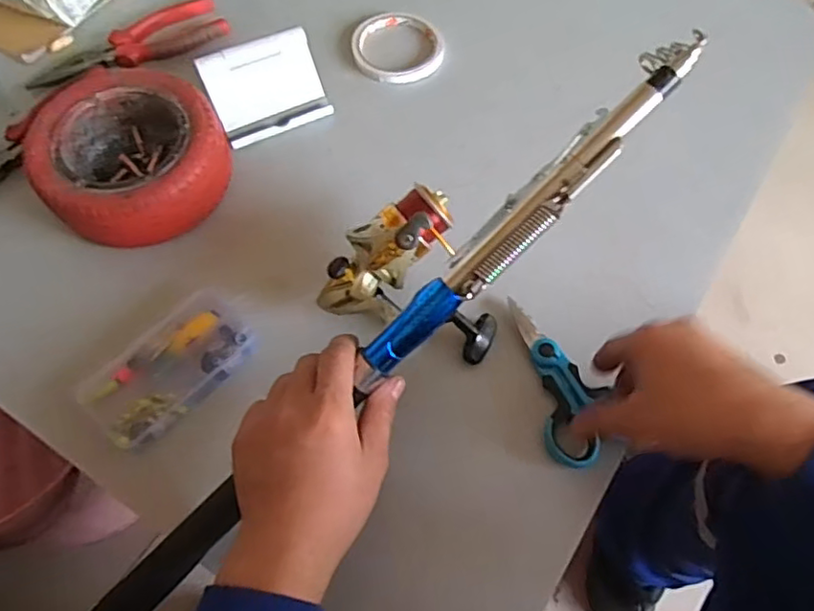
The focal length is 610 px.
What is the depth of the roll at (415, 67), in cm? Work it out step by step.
Opposite edges: (349, 49), (445, 49)
True size ~ 9.9 cm
Size in the image = 445 - 349 = 96 px
Depth = focal length * true size / size in the image = 610 * 9.9 / 96 = 62.9 cm
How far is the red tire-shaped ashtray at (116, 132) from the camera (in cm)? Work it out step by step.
Opposite edges: (20, 156), (232, 156)
True size ~ 17.8 cm
Size in the image = 232 - 20 = 212 px
Depth = focal length * true size / size in the image = 610 * 17.8 / 212 = 51.2 cm
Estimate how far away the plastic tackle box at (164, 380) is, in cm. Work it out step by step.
Opposite edges: (100, 428), (238, 314)
True size ~ 13.9 cm
Size in the image = sqrt((238 - 100)**2 + (428 - 314)**2) = 179 px
Depth = focal length * true size / size in the image = 610 * 13.9 / 179 = 47.4 cm
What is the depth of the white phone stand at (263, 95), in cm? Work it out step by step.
Opposite edges: (212, 106), (316, 67)
True size ~ 10.2 cm
Size in the image = sqrt((316 - 212)**2 + (106 - 67)**2) = 111 px
Depth = focal length * true size / size in the image = 610 * 10.2 / 111 = 56.1 cm
